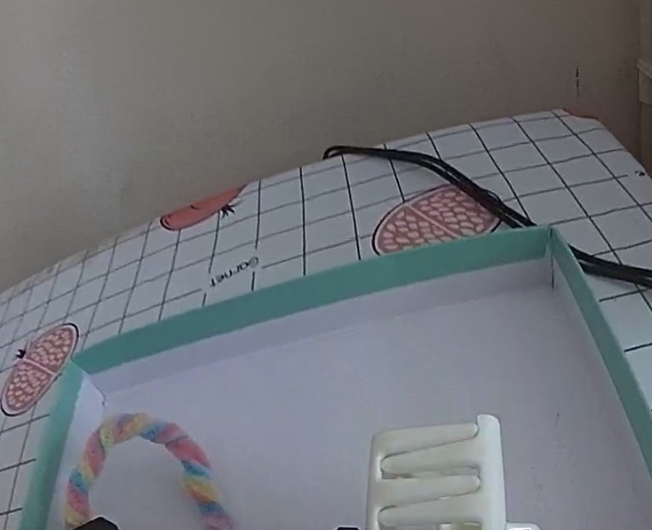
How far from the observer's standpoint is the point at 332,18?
15.28 inches

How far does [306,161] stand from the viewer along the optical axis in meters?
0.457

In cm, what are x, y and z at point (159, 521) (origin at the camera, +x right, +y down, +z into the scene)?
(-6.8, 9.4, 18.8)

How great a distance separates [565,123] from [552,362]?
0.688ft

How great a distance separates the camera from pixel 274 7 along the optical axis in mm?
382

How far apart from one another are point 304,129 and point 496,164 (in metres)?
0.183

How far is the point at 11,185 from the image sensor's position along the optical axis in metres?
0.455

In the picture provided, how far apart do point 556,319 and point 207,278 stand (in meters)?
0.195

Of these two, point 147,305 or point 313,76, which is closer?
point 147,305

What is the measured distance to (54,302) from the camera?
370 millimetres

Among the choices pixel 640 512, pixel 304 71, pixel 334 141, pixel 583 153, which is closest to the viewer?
pixel 640 512

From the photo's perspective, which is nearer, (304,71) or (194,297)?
(194,297)

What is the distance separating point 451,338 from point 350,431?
5.5cm

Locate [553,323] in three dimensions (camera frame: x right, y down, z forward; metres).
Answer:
(0.089, 0.021, 0.200)

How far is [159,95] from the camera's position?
16.57 inches

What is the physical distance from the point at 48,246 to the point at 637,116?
551 millimetres

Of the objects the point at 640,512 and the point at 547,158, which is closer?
the point at 640,512

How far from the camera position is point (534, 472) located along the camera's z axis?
0.513 feet

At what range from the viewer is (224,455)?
20.3 cm

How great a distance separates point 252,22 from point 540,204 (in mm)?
258

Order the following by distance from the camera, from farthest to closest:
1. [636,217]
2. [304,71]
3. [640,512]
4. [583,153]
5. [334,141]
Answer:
[334,141] > [304,71] > [583,153] > [636,217] > [640,512]

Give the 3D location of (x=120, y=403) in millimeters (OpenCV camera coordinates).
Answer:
(-102, 61, 248)

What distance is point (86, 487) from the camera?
0.602 ft
